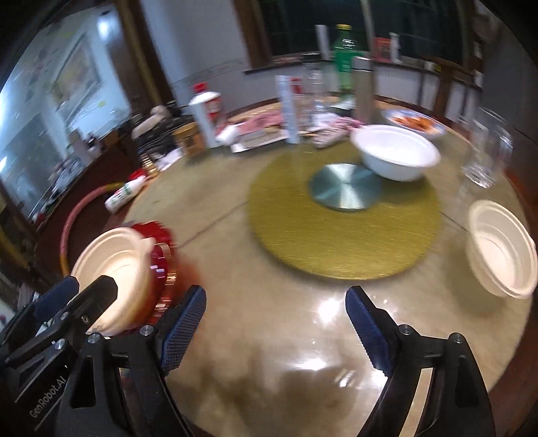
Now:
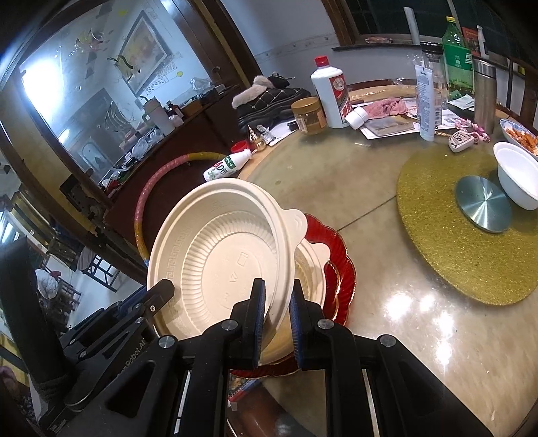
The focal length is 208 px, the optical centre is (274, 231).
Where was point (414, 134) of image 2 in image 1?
[284, 141]
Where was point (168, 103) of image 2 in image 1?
[90, 134]
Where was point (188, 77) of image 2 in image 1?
[109, 107]
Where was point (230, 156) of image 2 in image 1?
[128, 184]
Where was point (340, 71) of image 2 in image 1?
[217, 94]
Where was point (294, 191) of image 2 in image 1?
[169, 207]
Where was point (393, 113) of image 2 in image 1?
[268, 125]
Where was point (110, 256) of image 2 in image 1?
[43, 291]
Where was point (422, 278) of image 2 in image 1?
[269, 266]
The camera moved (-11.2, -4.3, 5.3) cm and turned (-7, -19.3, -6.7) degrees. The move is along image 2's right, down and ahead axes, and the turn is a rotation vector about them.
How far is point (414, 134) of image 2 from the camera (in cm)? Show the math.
In image 1: (284, 141)
Lens distortion: too large to triangulate
Depth ≈ 35.0 cm
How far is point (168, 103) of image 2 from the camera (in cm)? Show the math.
In image 1: (90, 134)
Lens distortion: too large to triangulate
Depth ≈ 100.9 cm
